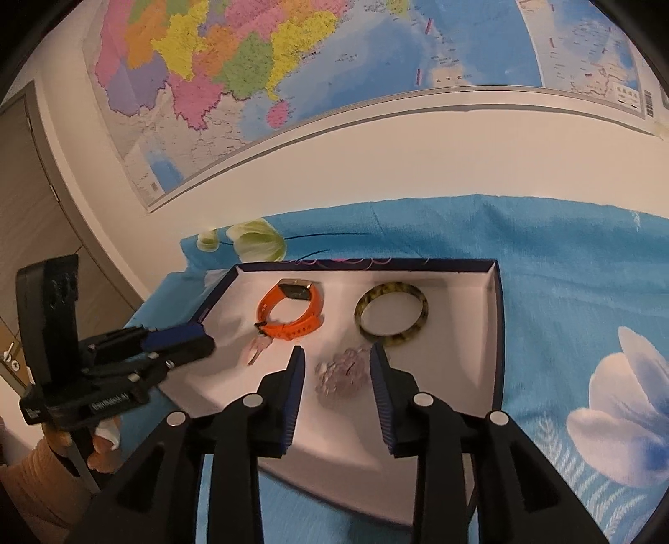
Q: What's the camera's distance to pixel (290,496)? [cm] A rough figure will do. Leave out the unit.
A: 13
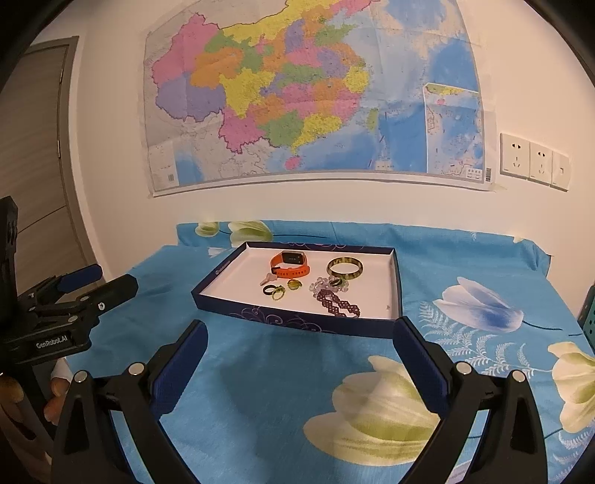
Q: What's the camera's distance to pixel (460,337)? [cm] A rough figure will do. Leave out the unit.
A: 22
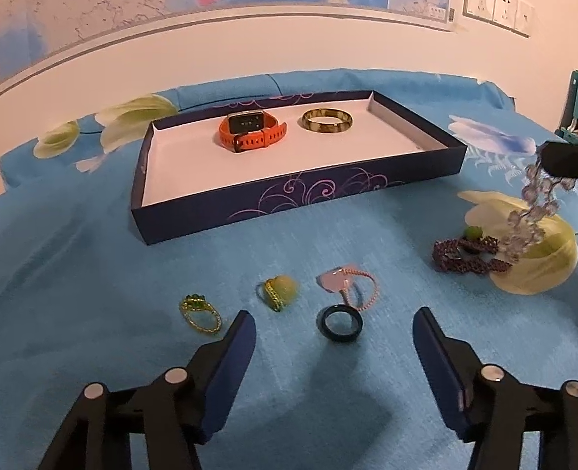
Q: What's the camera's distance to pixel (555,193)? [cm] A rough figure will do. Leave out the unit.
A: 24
